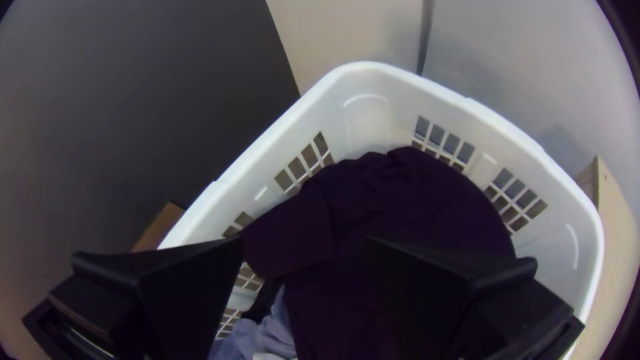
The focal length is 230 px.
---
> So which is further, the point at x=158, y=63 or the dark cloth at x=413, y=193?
the point at x=158, y=63
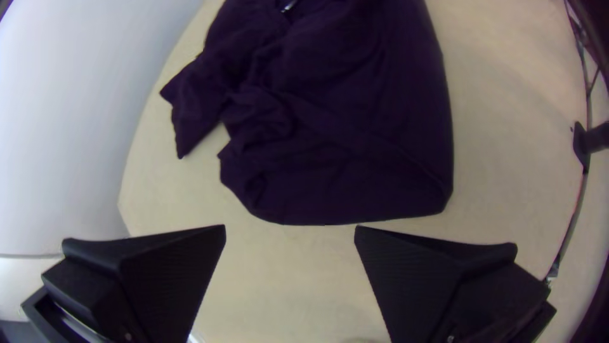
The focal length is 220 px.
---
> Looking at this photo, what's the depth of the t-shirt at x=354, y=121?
0.195 m
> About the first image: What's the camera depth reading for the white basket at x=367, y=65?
0.247 m
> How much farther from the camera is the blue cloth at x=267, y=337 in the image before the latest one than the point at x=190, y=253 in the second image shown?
0.163 m
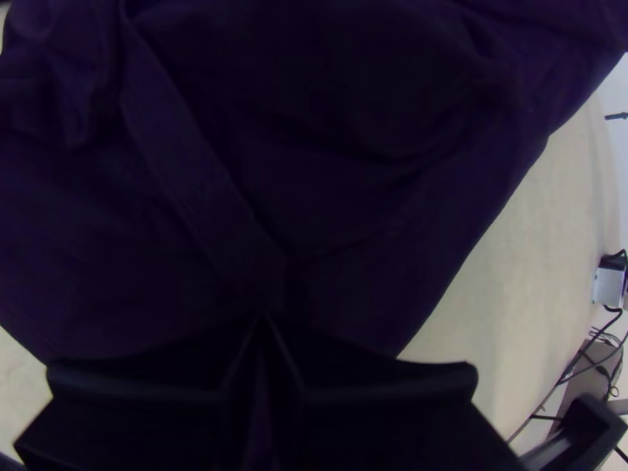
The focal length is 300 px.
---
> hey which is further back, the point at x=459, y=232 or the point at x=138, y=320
the point at x=459, y=232
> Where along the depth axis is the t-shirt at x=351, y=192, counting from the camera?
0.119 m
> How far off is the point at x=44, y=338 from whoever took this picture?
0.084 m
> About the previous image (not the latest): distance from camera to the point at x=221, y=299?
0.275 m
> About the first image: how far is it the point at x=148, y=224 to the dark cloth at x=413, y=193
0.957 m
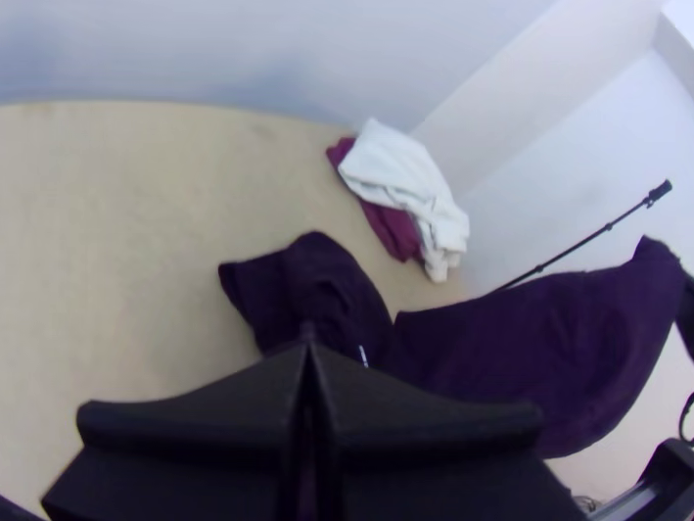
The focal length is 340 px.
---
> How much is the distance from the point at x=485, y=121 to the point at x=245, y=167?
1.025 m
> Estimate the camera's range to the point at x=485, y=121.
1.092 m
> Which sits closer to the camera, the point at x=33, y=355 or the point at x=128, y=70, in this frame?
the point at x=33, y=355
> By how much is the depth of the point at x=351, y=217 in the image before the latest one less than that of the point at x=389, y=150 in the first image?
0.183 m
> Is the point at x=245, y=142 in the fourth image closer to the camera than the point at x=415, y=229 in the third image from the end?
no
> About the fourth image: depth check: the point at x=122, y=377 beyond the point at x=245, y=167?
no
